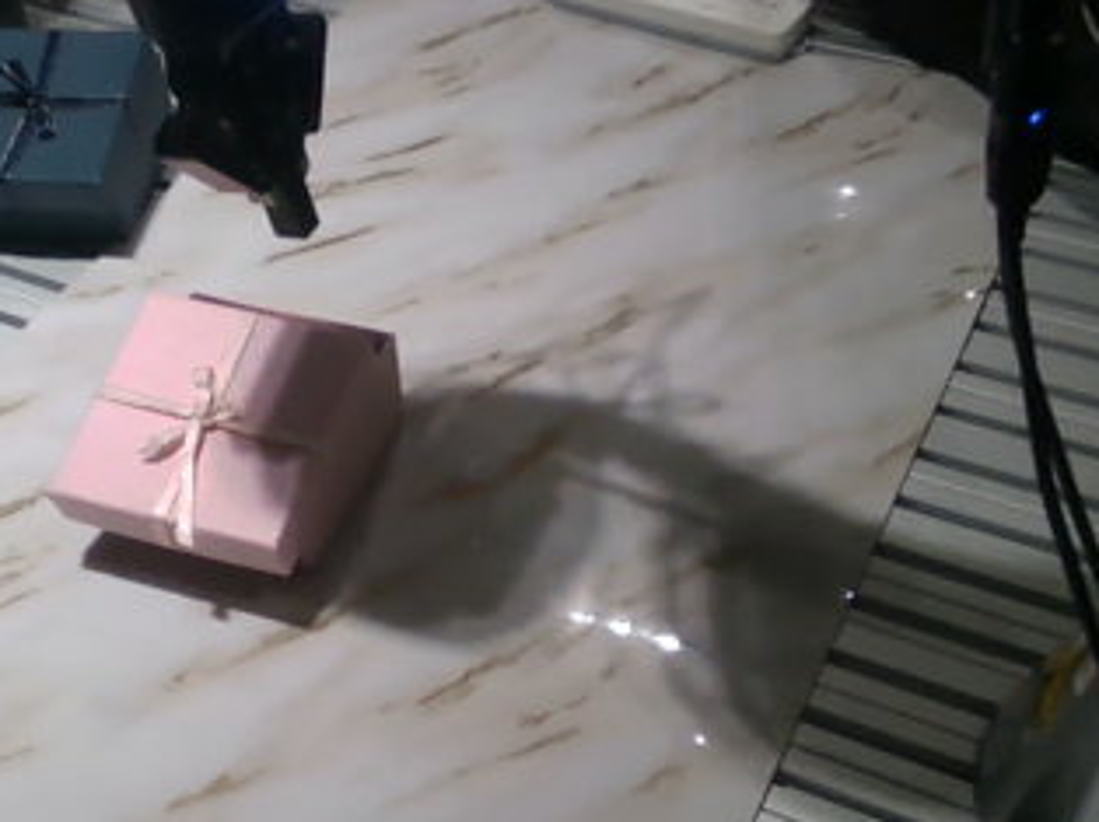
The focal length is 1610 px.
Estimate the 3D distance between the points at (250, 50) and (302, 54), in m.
0.052
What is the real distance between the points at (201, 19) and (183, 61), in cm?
2.5
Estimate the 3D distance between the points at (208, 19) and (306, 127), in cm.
10.8
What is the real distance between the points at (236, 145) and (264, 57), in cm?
4.5
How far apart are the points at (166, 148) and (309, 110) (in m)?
0.094
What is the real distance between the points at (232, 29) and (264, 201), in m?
0.107
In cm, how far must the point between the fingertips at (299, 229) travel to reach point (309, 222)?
0.7
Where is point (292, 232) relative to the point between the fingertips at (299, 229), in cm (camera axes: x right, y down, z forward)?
-0.2, 0.5, -1.6
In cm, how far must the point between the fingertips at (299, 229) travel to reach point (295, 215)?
2.1
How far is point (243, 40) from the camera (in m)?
0.760
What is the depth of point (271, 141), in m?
0.783
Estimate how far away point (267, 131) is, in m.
0.779
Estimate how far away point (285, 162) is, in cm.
80.3
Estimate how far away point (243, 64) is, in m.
0.755
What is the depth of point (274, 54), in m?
0.772
